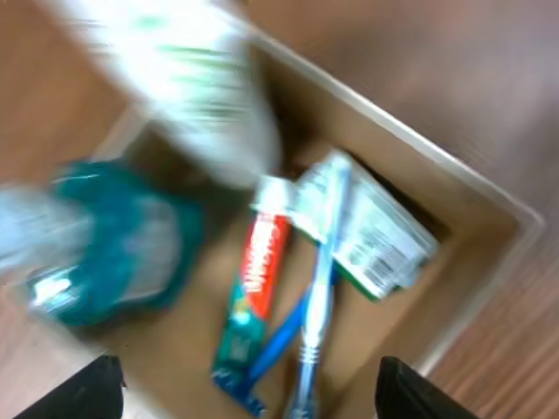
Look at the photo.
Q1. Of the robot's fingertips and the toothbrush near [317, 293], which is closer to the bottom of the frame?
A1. The robot's fingertips

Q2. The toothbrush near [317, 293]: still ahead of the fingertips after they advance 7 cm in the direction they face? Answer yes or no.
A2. Yes

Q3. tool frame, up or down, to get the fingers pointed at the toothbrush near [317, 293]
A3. Down

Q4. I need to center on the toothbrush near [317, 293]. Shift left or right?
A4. Right

